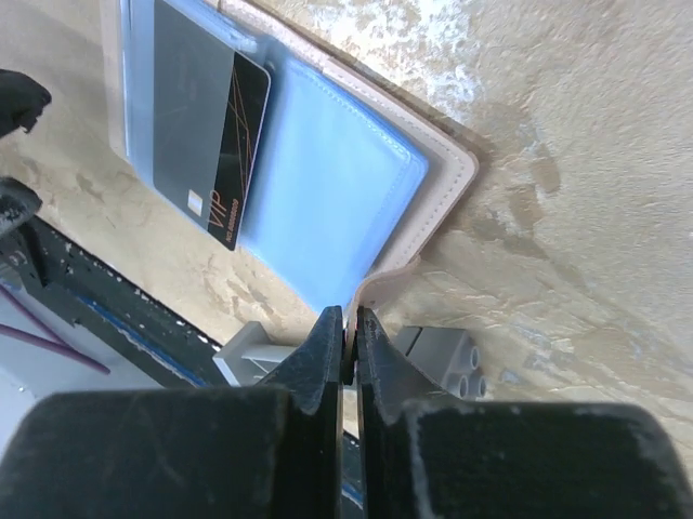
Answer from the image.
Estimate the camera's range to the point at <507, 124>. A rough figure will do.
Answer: About 5 inches
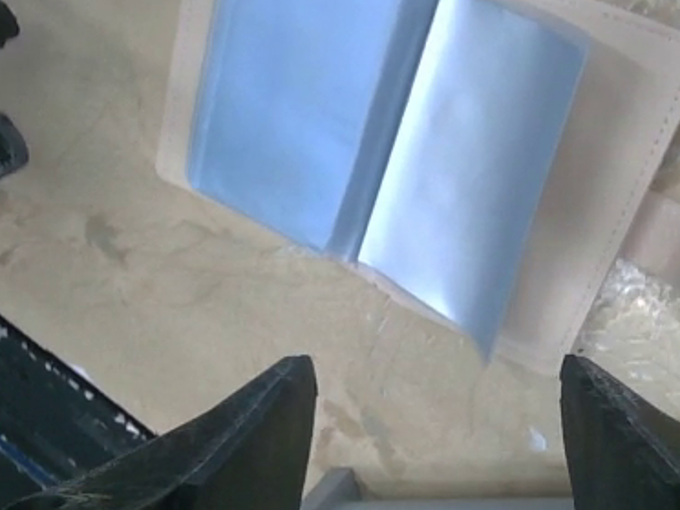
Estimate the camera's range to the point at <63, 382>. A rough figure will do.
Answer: About 13 inches
